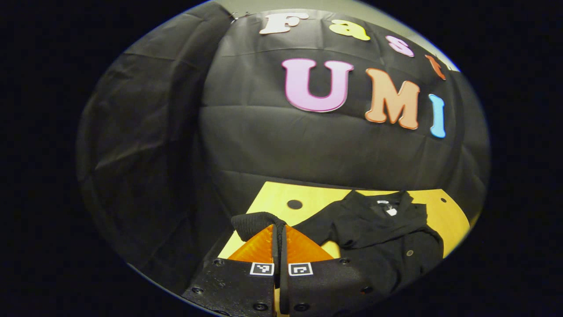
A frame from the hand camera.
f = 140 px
checking depth order, point [351, 91] or point [209, 101] nearer the camera? Answer: point [351, 91]
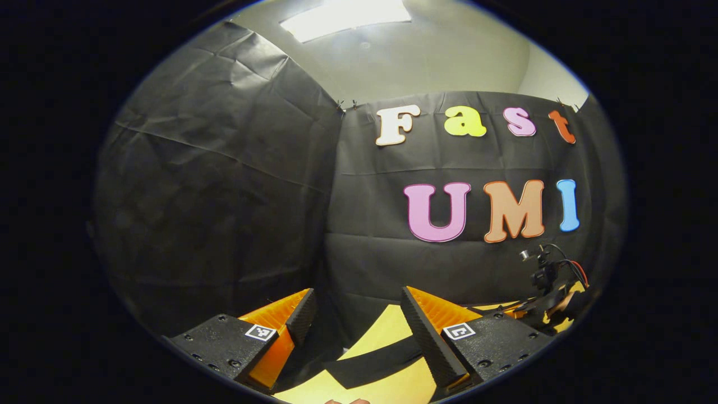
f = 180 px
checking depth order, point [308, 116] or point [278, 225] nearer the camera? Answer: point [278, 225]
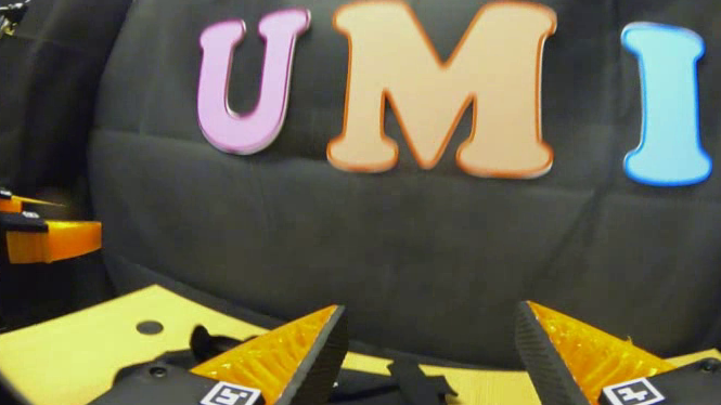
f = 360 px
checking depth order, point [154, 180] or point [653, 94] nearer the camera? Answer: point [653, 94]
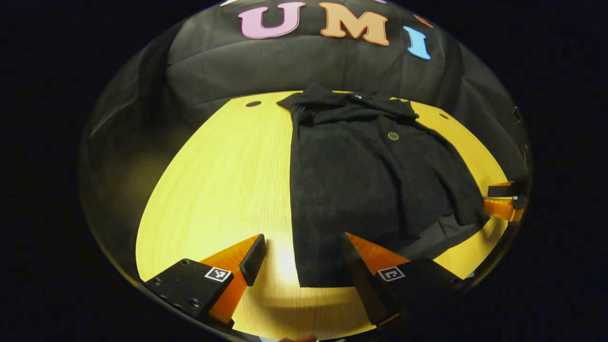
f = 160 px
checking depth order, point [313, 59] or point [211, 111] nearer the camera? Answer: point [313, 59]
